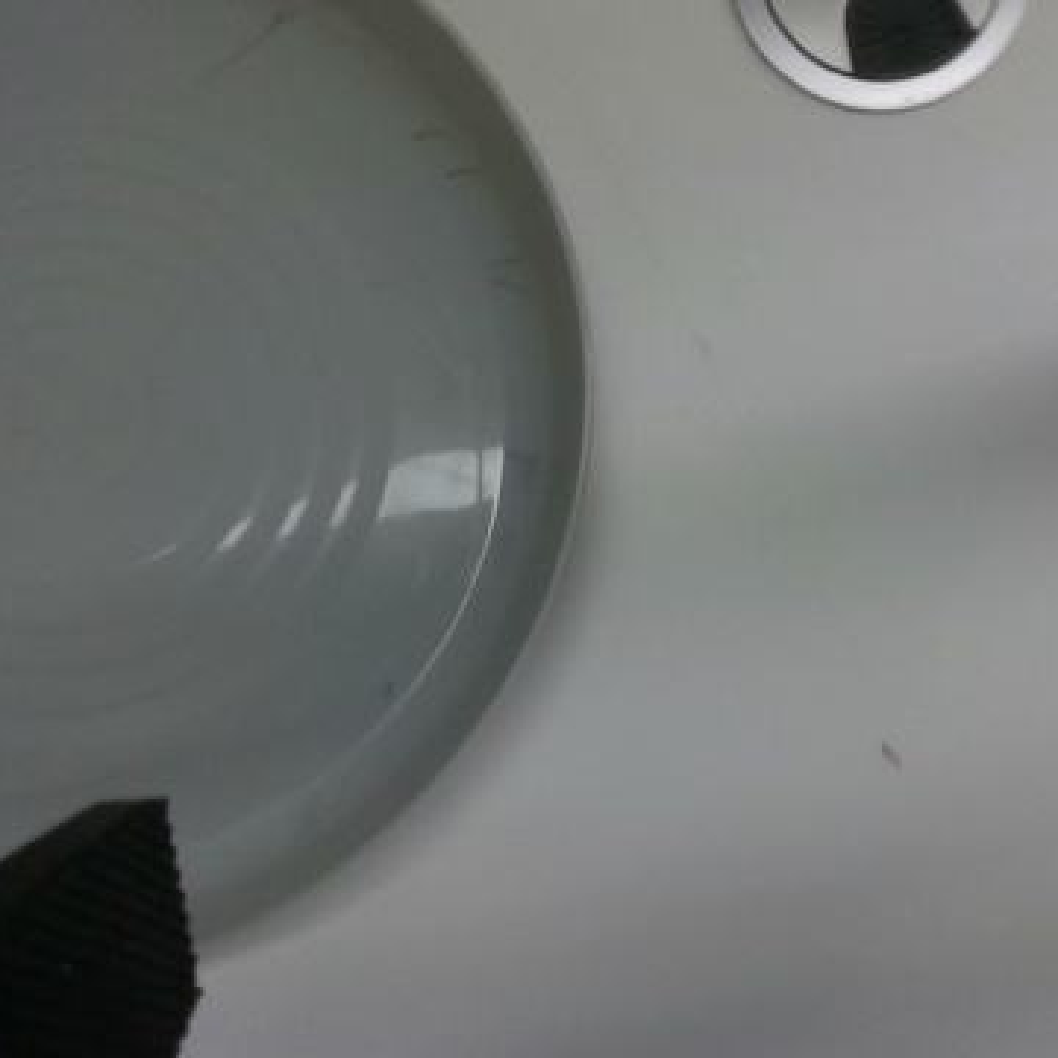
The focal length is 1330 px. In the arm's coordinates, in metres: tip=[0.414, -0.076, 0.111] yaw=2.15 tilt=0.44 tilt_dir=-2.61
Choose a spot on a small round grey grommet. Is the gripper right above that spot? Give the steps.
Small round grey grommet: at (874, 54)
Going straight down, the gripper lands at: (720, 759)
Error right in the image: about 0.028 m
Error up in the image: about 0.130 m
Image right, in the arm's axes = (cos(yaw), sin(yaw)) = (cos(2.15), sin(2.15)) = (-0.547, 0.837)
Image up, in the arm's axes = (-sin(yaw), cos(yaw)) = (-0.837, -0.547)
Move = error right * image right + error up * image up = 0.028 * (-0.547, 0.837) + 0.130 * (-0.837, -0.547) = (-0.124, -0.048) m
Target = tip + move = (0.414, -0.076) + (-0.124, -0.048) = (0.290, -0.124) m
Length of the move = sqrt((-0.124)^2 + (-0.048)^2) = 0.133 m
Lined up (within 0.02 m)? 0.133 >= 0.02, so no
